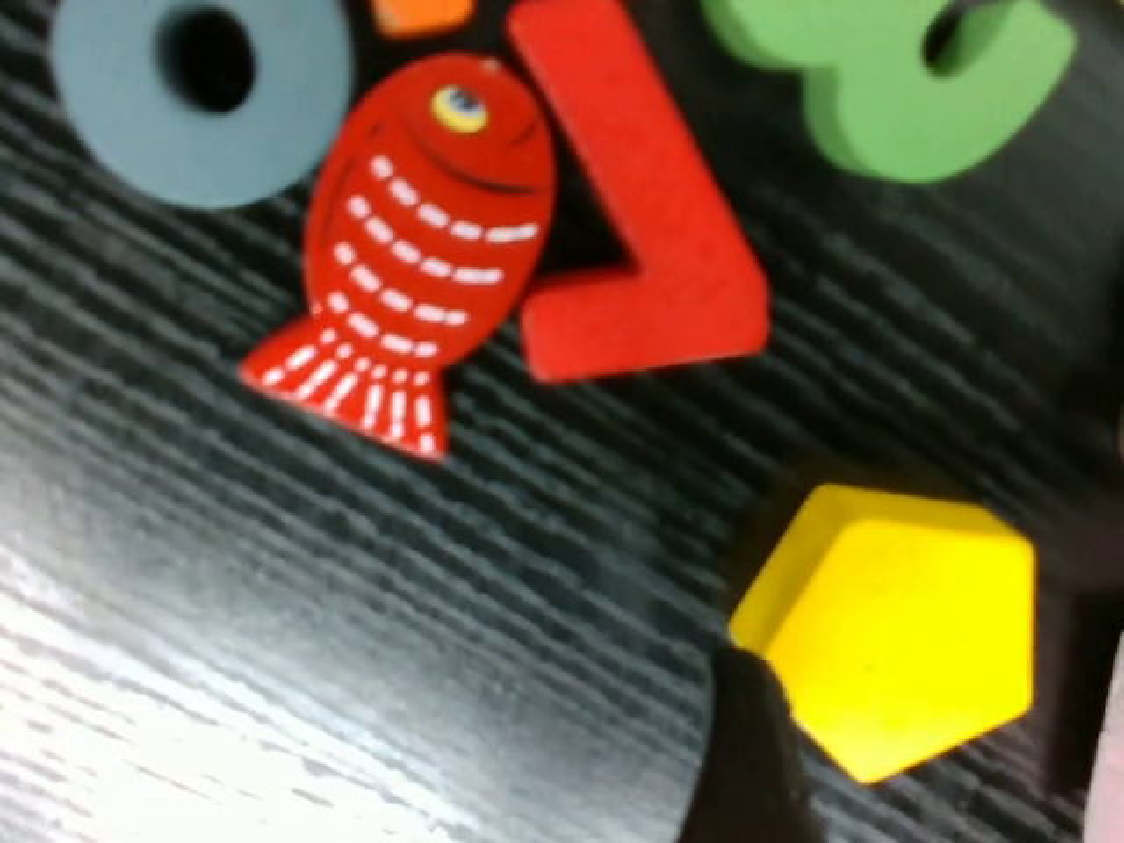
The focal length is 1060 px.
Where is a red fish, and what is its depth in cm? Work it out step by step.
Location: (431, 211)
Opposite edges: (343, 423), (494, 60)
Apparent size = √((494 − 343)² + (423 − 60)²) = 393 px
Actual size ≈ 4.0 cm
Depth = focal length × actual size ÷ apparent size = 1060 × 4.0 ÷ 393 = 10.8 cm
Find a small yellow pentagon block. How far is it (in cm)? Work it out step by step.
Location: (887, 610)
Opposite edges: (797, 516), (1003, 723)
Apparent size = √((1003 − 797)² + (723 − 516)²) = 292 px
Actual size ≈ 3.5 cm
Depth = focal length × actual size ÷ apparent size = 1060 × 3.5 ÷ 292 = 12.7 cm
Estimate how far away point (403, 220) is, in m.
0.11
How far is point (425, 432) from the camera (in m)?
0.12
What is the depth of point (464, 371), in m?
0.13
